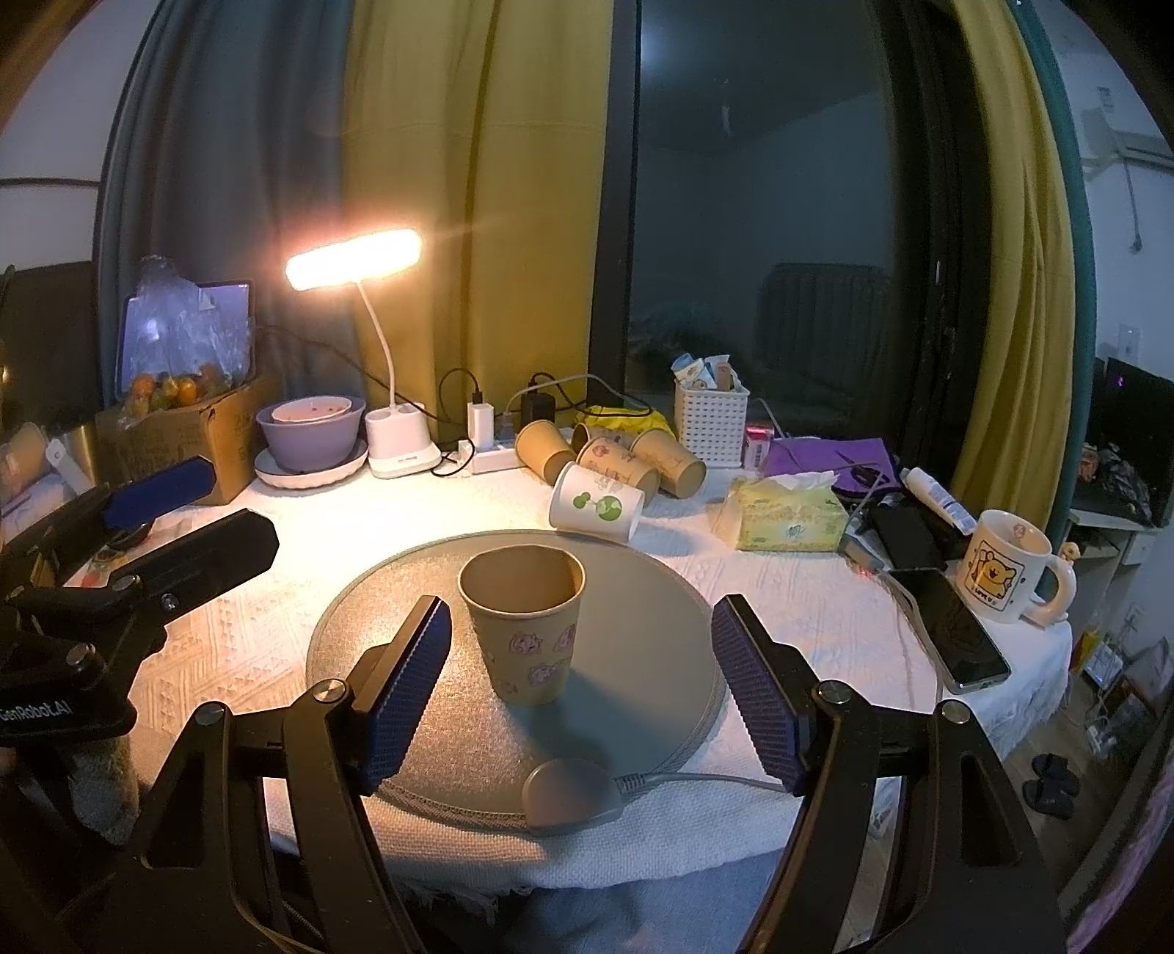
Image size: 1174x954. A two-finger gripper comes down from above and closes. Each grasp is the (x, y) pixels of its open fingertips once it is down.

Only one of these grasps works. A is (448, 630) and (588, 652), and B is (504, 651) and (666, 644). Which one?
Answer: A

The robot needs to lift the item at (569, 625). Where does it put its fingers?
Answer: [[448, 616], [598, 611]]

